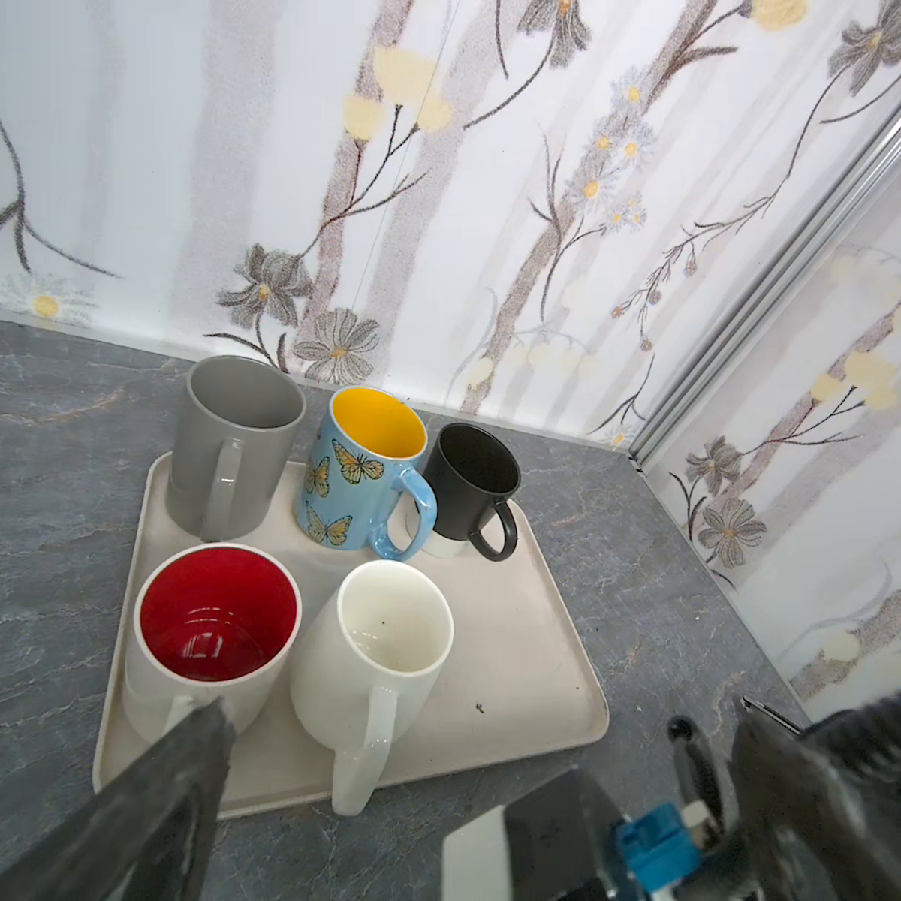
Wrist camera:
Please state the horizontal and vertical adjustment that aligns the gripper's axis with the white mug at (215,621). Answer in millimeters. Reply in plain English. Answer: To center the white mug at (215,621) on the tool axis, the gripper moves 169 mm left and 155 mm down.
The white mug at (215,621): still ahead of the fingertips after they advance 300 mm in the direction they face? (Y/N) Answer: N
